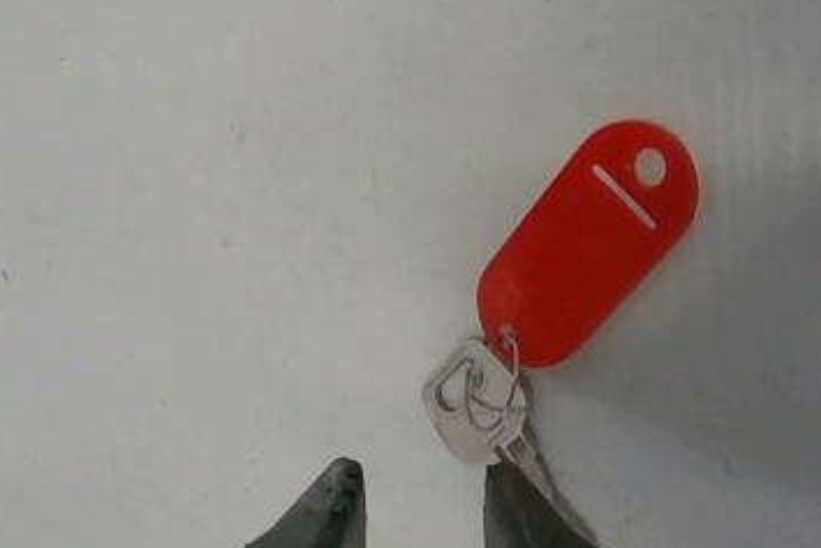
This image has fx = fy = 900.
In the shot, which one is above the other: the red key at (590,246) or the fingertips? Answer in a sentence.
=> In the shot, the red key at (590,246) is above the fingertips.
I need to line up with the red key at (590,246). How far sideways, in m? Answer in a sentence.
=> Compared with the fingertips, the red key at (590,246) sits off to the side by 0.027m to the right.
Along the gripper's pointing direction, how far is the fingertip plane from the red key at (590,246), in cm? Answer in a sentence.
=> Along where the gripper points, the separation between its tips and the red key at (590,246) is 3.0cm.
